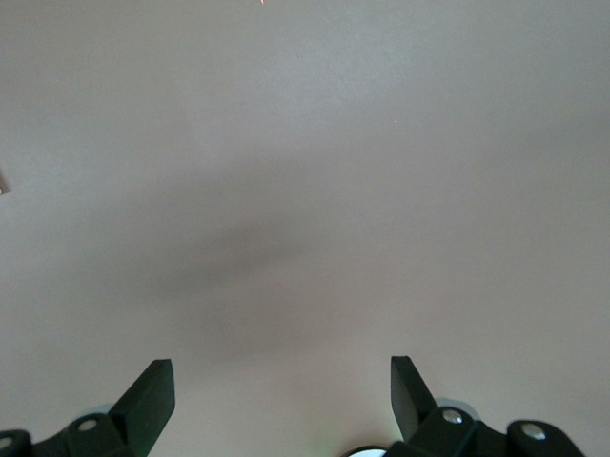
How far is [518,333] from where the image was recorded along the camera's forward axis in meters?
0.61

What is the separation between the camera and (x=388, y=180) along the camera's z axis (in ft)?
1.72

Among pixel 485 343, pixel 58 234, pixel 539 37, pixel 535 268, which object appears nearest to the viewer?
pixel 539 37

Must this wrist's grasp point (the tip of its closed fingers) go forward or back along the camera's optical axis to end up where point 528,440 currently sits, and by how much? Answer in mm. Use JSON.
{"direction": "back", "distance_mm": 72}

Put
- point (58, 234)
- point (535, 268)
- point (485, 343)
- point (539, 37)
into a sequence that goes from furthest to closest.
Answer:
point (485, 343), point (535, 268), point (58, 234), point (539, 37)

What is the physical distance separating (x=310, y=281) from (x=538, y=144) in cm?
38.3

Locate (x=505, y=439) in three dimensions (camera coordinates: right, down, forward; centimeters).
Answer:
(5.4, 5.7, 10.0)

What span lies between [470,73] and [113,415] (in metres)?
0.54

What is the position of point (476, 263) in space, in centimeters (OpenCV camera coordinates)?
(26.2, 5.2, 57.1)

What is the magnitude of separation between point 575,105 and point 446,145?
184mm

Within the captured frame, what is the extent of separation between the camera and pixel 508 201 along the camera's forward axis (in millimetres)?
543

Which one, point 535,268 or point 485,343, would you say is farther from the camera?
point 485,343

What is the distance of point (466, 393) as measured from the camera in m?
0.65

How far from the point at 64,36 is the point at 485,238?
63.3 centimetres

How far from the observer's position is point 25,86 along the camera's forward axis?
1.523 feet

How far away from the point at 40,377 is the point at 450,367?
0.68 meters

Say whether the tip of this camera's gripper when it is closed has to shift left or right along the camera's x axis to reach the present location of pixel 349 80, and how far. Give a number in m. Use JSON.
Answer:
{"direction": "right", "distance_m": 0.066}

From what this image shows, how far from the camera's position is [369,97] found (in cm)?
49.0

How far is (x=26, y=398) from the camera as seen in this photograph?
23.76 inches

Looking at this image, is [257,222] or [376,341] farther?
[376,341]

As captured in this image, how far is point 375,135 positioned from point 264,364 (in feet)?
1.31

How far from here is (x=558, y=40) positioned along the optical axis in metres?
0.48

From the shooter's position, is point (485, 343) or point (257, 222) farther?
point (485, 343)

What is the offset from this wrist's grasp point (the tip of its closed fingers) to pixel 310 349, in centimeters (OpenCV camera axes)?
(1.6, 13.7, 43.9)

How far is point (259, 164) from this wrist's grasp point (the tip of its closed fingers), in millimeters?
381

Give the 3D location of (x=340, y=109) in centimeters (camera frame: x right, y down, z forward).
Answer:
(4.5, -16.1, 49.3)

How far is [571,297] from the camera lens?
0.60 m
